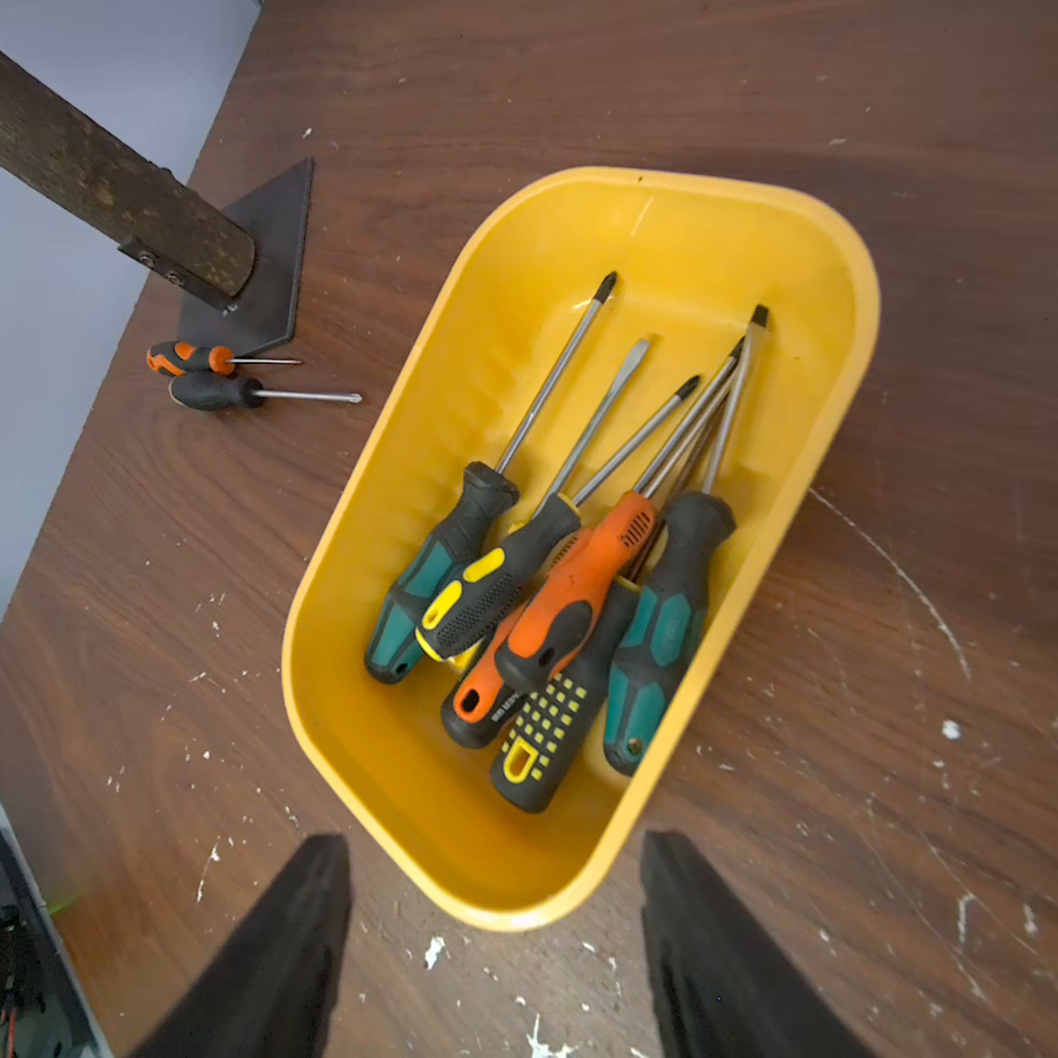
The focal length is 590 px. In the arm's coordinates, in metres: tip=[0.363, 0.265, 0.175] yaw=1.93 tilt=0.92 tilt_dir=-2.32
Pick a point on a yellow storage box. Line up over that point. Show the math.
Yellow storage box: at (709, 248)
Going straight down, the gripper lands at: (635, 819)
Offset right in the image ~ 0.039 m
Offset up in the image ~ 0.190 m
Image right, in the arm's axes = (cos(yaw), sin(yaw)) = (cos(1.93), sin(1.93)) = (-0.352, 0.936)
Image up, in the arm's axes = (-sin(yaw), cos(yaw)) = (-0.936, -0.352)
Move = offset right * image right + offset up * image up = 0.039 * (-0.352, 0.936) + 0.190 * (-0.936, -0.352) = (-0.192, -0.030) m
New position = tip + move = (0.363, 0.265) + (-0.192, -0.030) = (0.171, 0.235) m
Length of the move = sqrt((-0.192)**2 + (-0.030)**2) = 0.194 m
Lined up already (within 0.02 m)? 0.194 >= 0.02, so no
